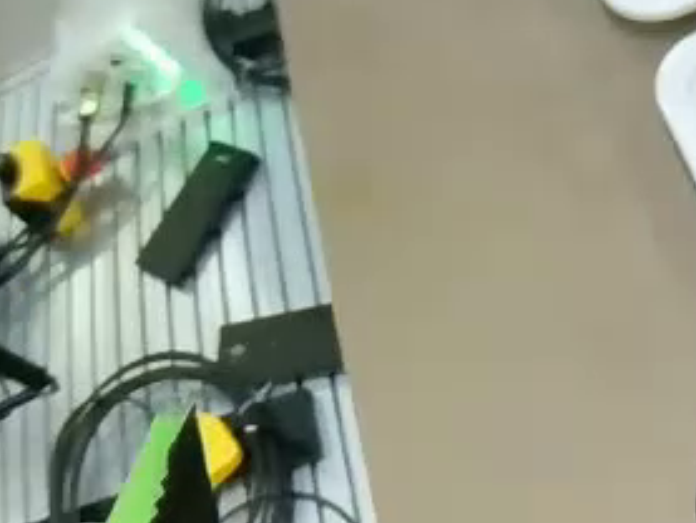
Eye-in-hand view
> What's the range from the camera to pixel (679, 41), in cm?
Roughly 57.1 cm.
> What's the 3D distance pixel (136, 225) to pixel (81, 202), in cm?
My estimate is 8.7 cm.
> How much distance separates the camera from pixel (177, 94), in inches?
Looks like 37.4 in.
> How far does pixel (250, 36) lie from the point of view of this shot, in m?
Maybe 0.917 m.
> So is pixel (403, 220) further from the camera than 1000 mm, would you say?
no
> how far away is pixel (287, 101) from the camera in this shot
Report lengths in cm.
Pixel (287, 101) sits about 90.4 cm away.
